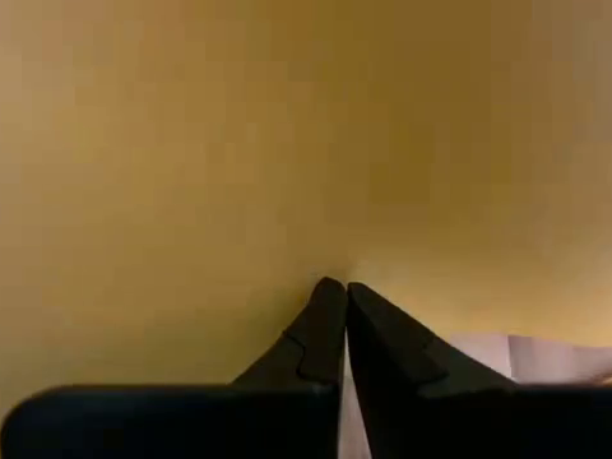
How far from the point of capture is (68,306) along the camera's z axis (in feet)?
0.317

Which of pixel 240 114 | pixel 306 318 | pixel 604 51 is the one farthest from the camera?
pixel 604 51

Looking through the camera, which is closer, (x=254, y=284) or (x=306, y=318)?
(x=306, y=318)

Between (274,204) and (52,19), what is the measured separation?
64 mm

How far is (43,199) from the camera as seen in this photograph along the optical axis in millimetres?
93

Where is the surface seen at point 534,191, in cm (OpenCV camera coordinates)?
(7.5, -1.2, 13.4)

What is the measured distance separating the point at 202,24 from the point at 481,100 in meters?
0.081

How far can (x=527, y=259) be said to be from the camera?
0.136 metres

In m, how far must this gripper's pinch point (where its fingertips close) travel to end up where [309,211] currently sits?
0.027

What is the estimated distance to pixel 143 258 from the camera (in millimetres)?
100

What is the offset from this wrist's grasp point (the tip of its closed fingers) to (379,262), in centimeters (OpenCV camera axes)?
(1.0, -1.1, 1.0)

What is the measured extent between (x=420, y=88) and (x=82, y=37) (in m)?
0.086

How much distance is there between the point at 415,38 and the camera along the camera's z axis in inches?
4.49

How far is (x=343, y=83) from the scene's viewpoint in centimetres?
11.0

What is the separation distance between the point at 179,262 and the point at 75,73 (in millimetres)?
49

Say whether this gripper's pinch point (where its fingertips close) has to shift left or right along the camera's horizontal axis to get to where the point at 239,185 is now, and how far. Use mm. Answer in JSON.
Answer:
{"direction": "left", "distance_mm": 28}

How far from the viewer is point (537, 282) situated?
139mm

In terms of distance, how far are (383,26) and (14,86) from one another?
90 mm

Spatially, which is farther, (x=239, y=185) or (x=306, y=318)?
(x=239, y=185)

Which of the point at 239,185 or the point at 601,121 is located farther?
the point at 601,121

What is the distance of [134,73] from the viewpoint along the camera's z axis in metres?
0.096

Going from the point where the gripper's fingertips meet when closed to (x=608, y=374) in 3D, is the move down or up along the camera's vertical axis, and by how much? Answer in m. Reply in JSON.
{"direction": "down", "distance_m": 0.039}

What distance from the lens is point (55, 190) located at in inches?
3.69

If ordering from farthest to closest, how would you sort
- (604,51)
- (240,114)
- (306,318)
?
(604,51)
(240,114)
(306,318)

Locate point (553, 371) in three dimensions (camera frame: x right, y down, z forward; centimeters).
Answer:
(8.9, 5.1, 14.6)

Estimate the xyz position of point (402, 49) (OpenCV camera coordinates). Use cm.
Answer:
(2.7, -5.0, 11.3)

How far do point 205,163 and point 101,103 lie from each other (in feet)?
0.087
